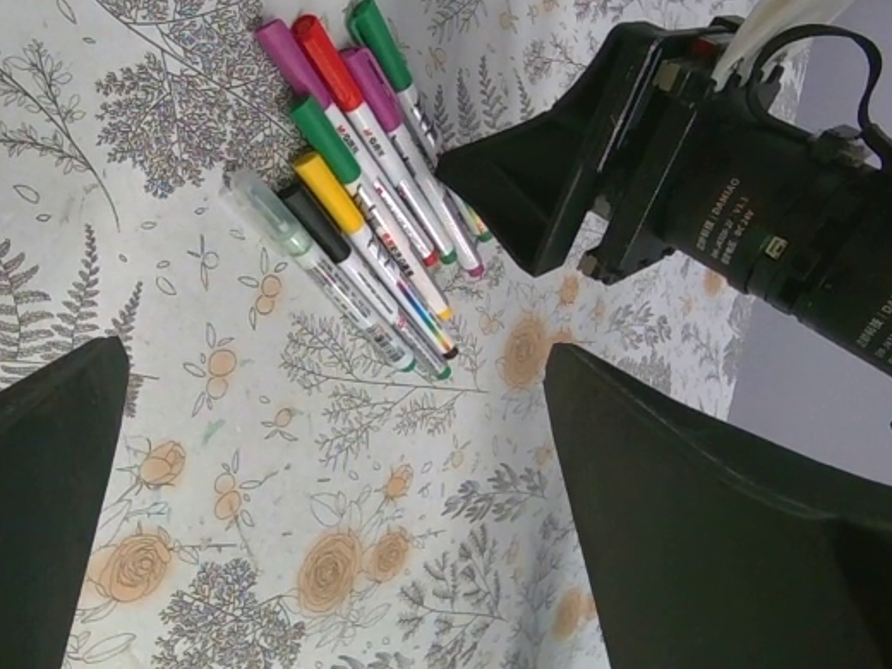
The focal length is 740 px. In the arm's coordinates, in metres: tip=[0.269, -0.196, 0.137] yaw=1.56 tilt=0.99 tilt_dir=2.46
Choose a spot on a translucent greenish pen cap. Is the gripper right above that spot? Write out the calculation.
Translucent greenish pen cap: at (268, 215)
Going straight down, the gripper lands at: (68, 274)
Offset right in the picture ≈ 0.075 m
Offset up in the picture ≈ 0.016 m
Picture right, in the arm's axes = (cos(yaw), sin(yaw)) = (cos(1.56), sin(1.56)) = (0.011, 1.000)
Picture up, in the arm's axes = (-sin(yaw), cos(yaw)) = (-1.000, 0.011)
Move = offset right × picture right + offset up × picture up = 0.075 × (0.011, 1.000) + 0.016 × (-1.000, 0.011) = (-0.015, 0.075) m
Target = tip + move = (0.269, -0.196) + (-0.015, 0.075) = (0.254, -0.121) m
Distance to move = √((-0.015)² + 0.075²) = 0.076 m
Lined up (within 0.02 m)? 0.076 ≥ 0.02, so no
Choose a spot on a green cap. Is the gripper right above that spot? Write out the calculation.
Green cap: at (369, 30)
Going straight down, the gripper lands at: (68, 274)
Offset right in the picture ≈ 0.130 m
Offset up in the picture ≈ 0.091 m
Picture right, in the arm's axes = (cos(yaw), sin(yaw)) = (cos(1.56), sin(1.56)) = (0.011, 1.000)
Picture up, in the arm's axes = (-sin(yaw), cos(yaw)) = (-1.000, 0.011)
Move = offset right × picture right + offset up × picture up = 0.130 × (0.011, 1.000) + 0.091 × (-1.000, 0.011) = (-0.090, 0.131) m
Target = tip + move = (0.269, -0.196) + (-0.090, 0.131) = (0.179, -0.065) m
Distance to move = √((-0.090)² + 0.131²) = 0.159 m
Lined up (within 0.02 m)? 0.159 ≥ 0.02, so no
